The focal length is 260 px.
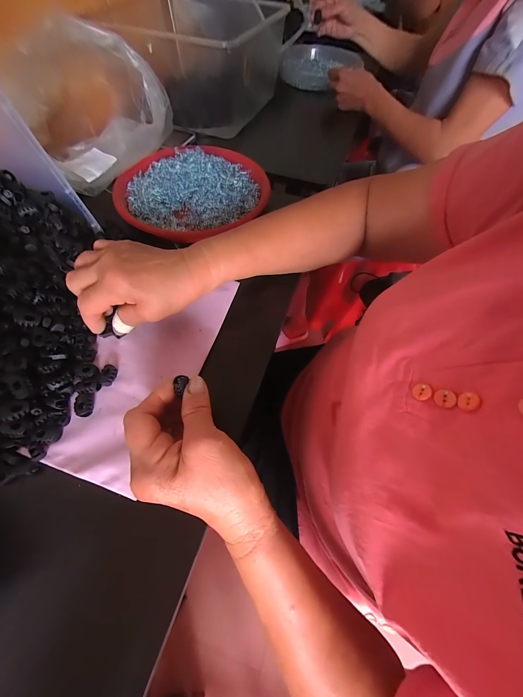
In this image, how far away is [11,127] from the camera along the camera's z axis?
259 mm

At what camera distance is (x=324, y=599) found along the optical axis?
198 mm

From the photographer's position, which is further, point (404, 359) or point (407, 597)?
point (404, 359)

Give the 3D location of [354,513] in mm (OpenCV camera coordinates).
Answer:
(65, 116, 179)

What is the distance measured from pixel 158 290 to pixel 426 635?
28.9 centimetres

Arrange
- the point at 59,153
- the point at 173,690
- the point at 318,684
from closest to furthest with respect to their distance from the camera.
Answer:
the point at 318,684 → the point at 59,153 → the point at 173,690

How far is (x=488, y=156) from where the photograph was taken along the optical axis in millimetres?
194

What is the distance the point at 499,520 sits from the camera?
0.123 m

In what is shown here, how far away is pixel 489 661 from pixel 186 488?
0.166 m

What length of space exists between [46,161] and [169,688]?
112.5cm

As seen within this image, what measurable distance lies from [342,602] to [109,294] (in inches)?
13.43

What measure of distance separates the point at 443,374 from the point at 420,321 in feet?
0.142

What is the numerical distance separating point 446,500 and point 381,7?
1840mm

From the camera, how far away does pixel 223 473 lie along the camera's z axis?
0.577ft

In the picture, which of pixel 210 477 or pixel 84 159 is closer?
pixel 210 477

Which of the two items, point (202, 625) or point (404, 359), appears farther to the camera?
point (202, 625)

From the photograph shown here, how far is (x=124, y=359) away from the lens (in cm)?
28.6

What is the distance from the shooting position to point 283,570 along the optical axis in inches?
7.11

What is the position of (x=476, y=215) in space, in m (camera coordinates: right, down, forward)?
(0.170, -0.105, 0.202)

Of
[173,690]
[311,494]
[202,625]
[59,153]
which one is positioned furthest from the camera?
[202,625]

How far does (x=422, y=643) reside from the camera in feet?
0.425

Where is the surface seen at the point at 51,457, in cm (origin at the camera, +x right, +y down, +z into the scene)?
(-19.3, 10.0, 23.4)

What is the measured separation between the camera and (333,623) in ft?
0.617
